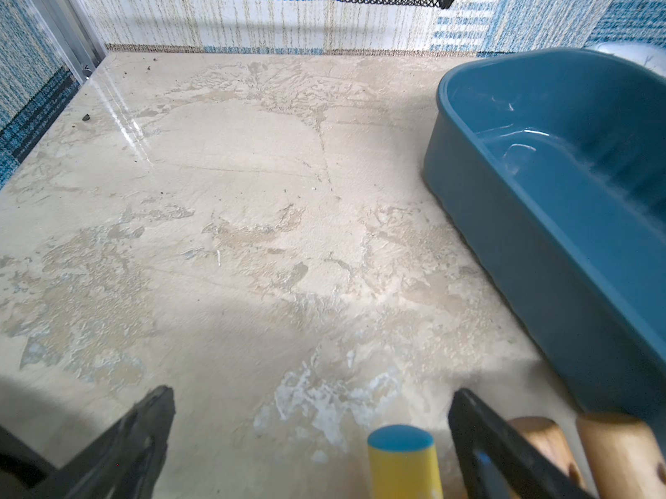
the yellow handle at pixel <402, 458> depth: 99 millimetres
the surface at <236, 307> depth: 171 millimetres
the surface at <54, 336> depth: 156 millimetres
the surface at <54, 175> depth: 222 millimetres
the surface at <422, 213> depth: 216 millimetres
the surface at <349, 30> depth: 336 millimetres
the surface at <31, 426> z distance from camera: 134 millimetres
